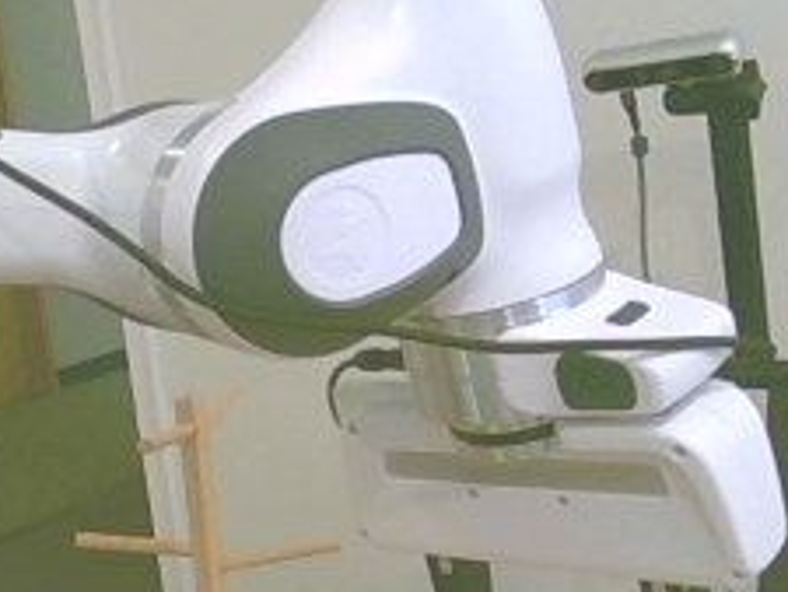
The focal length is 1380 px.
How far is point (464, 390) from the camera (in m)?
0.54
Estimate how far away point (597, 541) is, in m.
0.56
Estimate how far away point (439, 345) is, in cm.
54.0
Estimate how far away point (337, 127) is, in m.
0.47
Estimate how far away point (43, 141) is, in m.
0.56
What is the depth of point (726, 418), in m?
0.51
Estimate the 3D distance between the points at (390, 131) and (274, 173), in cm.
4.4
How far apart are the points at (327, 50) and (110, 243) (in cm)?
11.8
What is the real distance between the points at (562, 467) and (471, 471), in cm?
4.6
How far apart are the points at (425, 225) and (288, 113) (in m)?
0.06
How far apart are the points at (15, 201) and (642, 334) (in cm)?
24.6
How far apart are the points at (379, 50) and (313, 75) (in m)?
0.03
